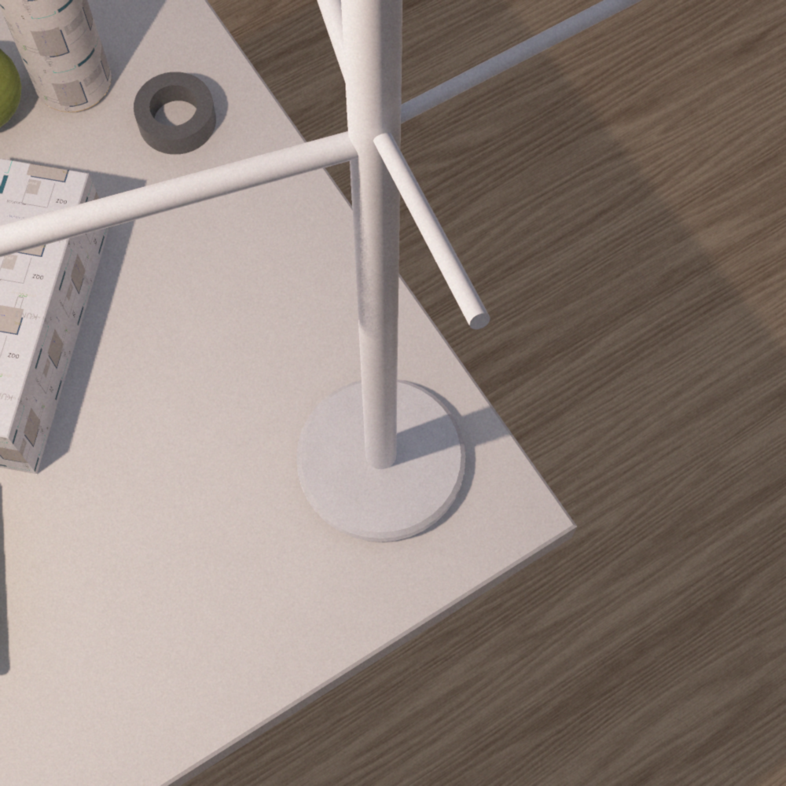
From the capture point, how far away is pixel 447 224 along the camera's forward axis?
1870mm

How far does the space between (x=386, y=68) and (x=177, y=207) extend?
3.67 inches

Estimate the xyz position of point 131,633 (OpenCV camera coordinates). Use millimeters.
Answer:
(-155, 143, 812)

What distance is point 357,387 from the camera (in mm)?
854

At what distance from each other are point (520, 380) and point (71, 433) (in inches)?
39.48

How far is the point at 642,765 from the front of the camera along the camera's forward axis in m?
1.613

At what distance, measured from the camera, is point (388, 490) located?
0.829 m

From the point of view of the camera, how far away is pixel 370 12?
0.413 meters

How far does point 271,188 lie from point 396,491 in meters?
0.233

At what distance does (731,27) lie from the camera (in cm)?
198.7

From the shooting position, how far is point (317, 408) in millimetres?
850

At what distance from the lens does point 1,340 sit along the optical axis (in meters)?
0.804

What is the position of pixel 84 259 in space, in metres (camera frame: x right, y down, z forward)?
(-0.196, -0.085, 0.866)

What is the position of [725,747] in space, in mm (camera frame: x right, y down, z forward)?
(395, 421, 1621)

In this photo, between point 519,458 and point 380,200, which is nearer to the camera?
point 380,200

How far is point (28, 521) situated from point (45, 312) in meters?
0.130

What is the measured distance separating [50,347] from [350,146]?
1.295ft

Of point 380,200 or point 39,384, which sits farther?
point 39,384

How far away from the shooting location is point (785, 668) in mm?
1654

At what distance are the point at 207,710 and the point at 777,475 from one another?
1.123m
